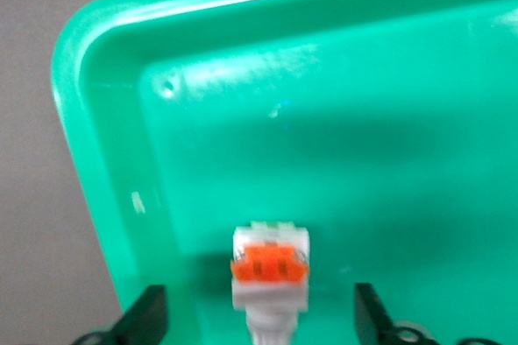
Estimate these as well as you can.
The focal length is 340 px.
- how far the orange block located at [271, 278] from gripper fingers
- 17 mm
